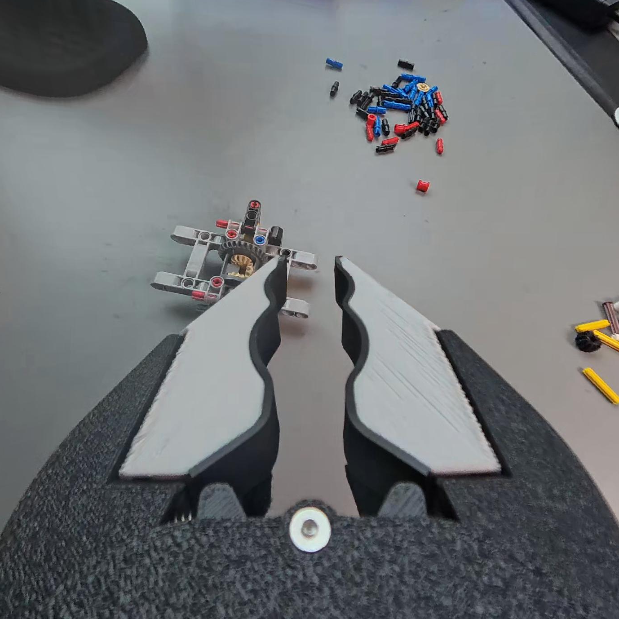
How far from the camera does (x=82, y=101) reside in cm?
27.6

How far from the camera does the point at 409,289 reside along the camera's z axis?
0.762ft

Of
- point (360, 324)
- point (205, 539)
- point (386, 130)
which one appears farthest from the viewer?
point (386, 130)

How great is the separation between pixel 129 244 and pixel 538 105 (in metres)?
0.39

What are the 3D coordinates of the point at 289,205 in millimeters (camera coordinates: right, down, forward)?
(-14, -75, 253)

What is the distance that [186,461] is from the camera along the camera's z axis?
0.07m

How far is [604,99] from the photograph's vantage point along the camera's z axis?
363 millimetres

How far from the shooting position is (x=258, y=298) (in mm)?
108

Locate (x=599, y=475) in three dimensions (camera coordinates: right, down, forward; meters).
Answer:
(0.153, 0.087, 0.192)

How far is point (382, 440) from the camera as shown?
6.9 centimetres

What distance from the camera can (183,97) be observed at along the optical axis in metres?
0.29

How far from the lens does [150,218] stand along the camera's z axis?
235 millimetres

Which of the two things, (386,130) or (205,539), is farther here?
(386,130)

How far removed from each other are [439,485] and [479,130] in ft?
1.13

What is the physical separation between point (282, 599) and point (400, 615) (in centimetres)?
1.4

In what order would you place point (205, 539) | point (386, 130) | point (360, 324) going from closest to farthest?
point (205, 539) → point (360, 324) → point (386, 130)

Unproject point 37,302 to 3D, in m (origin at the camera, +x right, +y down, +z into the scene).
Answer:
(-0.150, -0.004, 0.201)

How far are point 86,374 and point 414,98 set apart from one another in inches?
13.26

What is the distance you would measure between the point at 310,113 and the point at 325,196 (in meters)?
0.09

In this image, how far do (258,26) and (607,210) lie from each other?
0.36m

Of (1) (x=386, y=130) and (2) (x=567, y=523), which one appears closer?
(2) (x=567, y=523)

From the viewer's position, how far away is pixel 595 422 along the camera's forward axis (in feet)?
0.68
